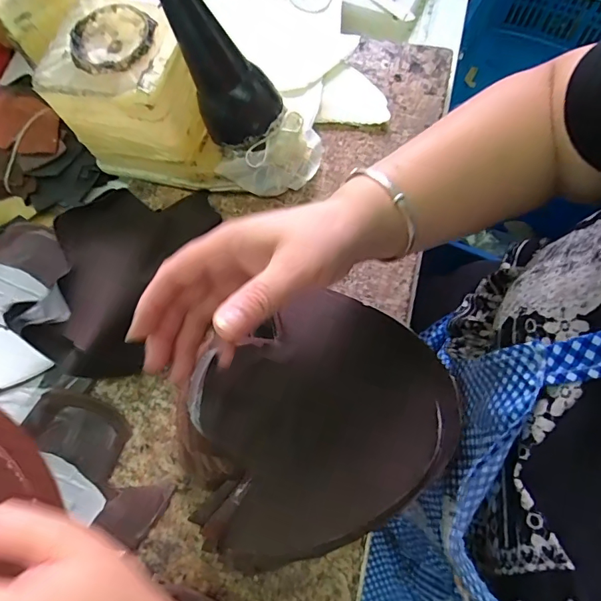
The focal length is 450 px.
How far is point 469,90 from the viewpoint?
1.077 metres

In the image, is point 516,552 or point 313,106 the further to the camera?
point 313,106

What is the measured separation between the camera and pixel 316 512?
298mm

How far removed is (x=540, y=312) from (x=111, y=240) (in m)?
0.326

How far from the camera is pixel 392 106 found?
0.471m

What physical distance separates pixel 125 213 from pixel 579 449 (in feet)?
1.221

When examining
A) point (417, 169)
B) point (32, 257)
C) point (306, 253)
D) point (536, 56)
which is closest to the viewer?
point (306, 253)

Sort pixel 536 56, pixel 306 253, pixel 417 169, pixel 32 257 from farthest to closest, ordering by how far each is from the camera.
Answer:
pixel 536 56
pixel 32 257
pixel 417 169
pixel 306 253

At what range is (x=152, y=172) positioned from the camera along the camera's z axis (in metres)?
0.444

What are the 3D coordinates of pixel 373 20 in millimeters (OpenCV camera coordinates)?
(84, -324, 524)

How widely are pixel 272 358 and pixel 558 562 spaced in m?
0.201

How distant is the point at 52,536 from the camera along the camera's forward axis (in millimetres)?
206

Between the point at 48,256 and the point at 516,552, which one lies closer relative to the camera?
the point at 516,552

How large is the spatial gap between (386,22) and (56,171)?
0.400 m

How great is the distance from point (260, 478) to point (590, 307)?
22.5 cm

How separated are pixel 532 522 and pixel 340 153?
35.8 centimetres

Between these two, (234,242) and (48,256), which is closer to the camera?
(234,242)

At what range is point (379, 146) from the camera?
1.501 ft

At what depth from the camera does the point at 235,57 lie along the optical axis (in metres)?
0.360

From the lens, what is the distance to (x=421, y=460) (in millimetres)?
308

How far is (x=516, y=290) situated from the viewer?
0.284 metres

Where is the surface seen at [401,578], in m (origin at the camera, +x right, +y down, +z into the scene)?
(0.106, 0.293, 0.476)

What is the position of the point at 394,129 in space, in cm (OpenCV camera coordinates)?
(9.6, -17.5, 46.3)
